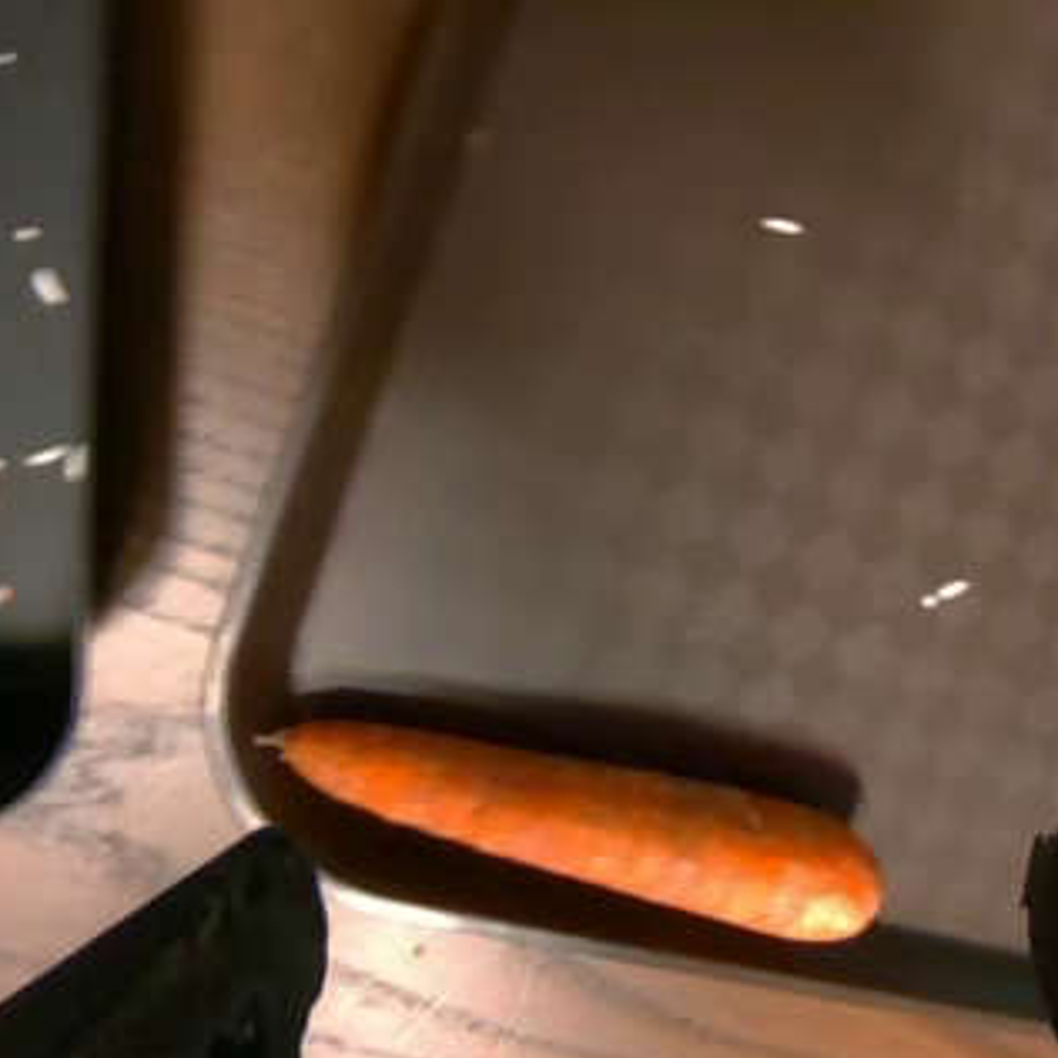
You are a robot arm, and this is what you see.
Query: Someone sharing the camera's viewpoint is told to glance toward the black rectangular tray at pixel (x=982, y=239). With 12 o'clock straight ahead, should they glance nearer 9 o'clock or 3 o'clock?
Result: 3 o'clock
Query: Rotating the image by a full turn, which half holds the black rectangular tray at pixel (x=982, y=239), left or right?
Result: Right
